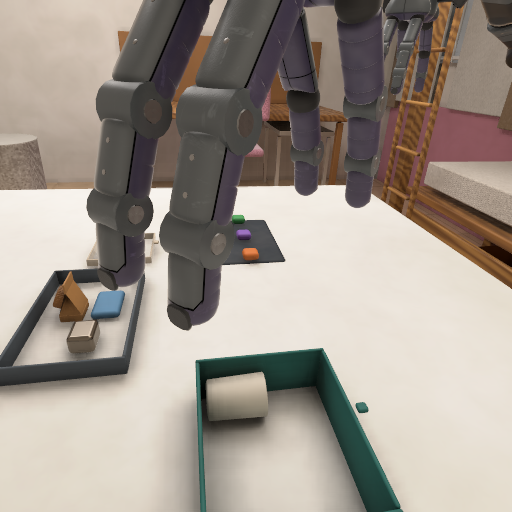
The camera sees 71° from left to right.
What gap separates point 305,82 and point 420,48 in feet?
2.191

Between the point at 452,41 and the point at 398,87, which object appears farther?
the point at 452,41

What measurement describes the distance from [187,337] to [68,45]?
11.800ft

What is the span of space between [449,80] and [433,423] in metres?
3.405

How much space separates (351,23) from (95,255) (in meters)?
0.626

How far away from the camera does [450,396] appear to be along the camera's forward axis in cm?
41.2

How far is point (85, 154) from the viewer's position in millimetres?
3530

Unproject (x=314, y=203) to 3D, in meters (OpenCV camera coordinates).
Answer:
(0.163, -0.146, 1.001)

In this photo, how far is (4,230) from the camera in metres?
0.769

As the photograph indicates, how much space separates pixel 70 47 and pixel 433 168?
311.9cm

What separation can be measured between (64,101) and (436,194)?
3.230 metres

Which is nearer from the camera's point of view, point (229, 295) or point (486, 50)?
point (229, 295)

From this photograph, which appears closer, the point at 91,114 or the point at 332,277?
the point at 332,277

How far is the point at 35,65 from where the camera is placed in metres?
3.133

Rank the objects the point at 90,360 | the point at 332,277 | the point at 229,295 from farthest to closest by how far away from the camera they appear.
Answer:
the point at 332,277 → the point at 229,295 → the point at 90,360

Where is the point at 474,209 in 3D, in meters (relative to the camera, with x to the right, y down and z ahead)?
(1.110, -0.236, 1.827)

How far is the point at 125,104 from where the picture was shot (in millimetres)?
131

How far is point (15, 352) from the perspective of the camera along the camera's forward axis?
0.438 meters

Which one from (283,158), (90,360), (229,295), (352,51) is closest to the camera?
(352,51)

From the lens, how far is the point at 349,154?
247 mm

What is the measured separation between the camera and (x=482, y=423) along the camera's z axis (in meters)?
0.382

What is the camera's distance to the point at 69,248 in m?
0.706

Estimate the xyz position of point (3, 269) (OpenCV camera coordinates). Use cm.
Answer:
(-44.0, 2.4, 62.6)
